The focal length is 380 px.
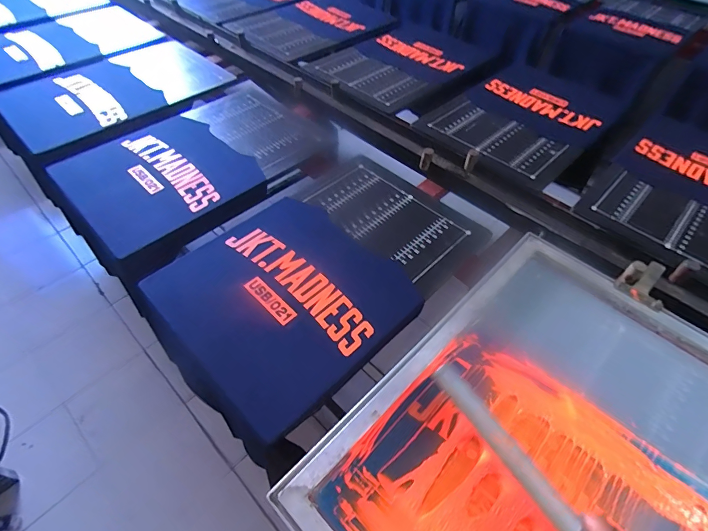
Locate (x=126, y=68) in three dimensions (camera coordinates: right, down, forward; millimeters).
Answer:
(-710, -612, 1179)

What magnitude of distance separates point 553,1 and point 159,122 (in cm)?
168.1

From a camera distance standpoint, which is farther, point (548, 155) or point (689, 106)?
point (689, 106)

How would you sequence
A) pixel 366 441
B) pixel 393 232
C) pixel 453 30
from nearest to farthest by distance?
pixel 366 441
pixel 393 232
pixel 453 30

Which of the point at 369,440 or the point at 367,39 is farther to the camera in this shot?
the point at 367,39

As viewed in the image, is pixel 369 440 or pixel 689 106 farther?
pixel 689 106

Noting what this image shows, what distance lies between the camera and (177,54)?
125.2cm

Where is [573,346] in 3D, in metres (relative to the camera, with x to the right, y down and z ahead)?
(0.374, 0.138, 0.647)

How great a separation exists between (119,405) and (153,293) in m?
0.95

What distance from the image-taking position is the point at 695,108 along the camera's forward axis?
1297 mm

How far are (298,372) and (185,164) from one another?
593 mm

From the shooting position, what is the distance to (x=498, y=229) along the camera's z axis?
932 millimetres

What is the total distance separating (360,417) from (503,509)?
21.0 cm

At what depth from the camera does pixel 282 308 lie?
2.204 feet

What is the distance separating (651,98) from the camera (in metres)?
1.32

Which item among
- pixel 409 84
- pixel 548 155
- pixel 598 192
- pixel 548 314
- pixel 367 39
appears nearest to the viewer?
pixel 548 314

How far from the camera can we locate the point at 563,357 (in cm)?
63.7

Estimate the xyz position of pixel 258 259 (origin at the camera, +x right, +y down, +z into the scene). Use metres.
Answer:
(-0.187, -0.012, 0.741)

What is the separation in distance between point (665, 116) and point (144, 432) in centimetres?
214.9

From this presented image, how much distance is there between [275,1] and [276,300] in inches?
57.99

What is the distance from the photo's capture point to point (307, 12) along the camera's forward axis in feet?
4.76

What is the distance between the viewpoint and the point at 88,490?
119.9cm

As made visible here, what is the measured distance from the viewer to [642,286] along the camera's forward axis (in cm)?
67.9
